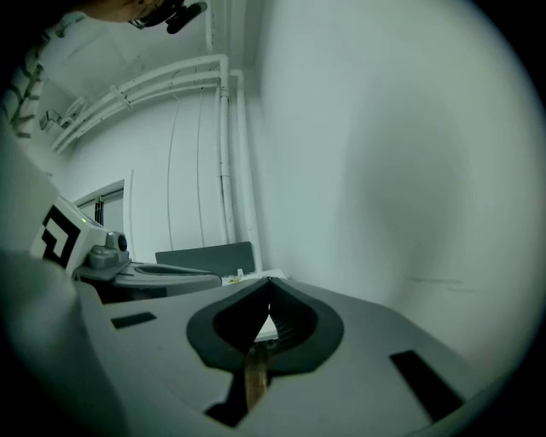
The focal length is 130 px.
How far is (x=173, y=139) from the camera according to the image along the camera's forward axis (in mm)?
975

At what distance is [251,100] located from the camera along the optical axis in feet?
3.808

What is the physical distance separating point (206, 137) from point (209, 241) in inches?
38.54

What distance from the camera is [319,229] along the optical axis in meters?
0.534

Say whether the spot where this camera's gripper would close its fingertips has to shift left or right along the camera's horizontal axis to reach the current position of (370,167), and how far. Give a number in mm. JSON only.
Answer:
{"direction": "right", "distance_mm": 236}

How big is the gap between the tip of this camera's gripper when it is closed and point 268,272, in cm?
89.6

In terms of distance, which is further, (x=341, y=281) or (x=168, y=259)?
(x=168, y=259)

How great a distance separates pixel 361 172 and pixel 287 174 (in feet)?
1.847

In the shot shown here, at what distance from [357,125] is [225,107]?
139.0cm

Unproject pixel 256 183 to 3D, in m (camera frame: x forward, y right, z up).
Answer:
(1.106, -0.154, 0.287)

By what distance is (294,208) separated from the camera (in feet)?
2.566

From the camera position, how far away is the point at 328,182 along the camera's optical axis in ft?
1.389

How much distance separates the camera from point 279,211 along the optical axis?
112.3 cm

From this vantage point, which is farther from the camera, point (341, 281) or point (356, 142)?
point (341, 281)

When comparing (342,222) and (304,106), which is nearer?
(342,222)

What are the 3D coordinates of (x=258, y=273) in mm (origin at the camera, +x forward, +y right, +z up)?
(910, -118, -427)

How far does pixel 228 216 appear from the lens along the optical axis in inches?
38.34

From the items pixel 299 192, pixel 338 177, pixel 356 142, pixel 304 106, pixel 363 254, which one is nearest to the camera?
pixel 356 142

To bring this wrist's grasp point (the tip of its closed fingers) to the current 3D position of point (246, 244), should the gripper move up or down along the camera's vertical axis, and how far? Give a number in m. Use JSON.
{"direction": "down", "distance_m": 0.153}

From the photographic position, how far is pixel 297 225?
0.779 metres

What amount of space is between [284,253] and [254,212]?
1.443 ft

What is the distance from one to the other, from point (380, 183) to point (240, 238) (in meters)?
0.994

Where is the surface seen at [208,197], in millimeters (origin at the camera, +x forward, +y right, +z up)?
(1018, -555, 161)

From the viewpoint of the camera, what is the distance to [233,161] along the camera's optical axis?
1076mm

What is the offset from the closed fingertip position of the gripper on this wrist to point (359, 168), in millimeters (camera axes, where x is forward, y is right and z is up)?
(177, 227, 177)

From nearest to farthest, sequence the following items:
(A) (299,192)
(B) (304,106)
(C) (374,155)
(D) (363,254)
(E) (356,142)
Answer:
(C) (374,155)
(E) (356,142)
(D) (363,254)
(B) (304,106)
(A) (299,192)

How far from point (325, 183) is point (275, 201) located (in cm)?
69.9
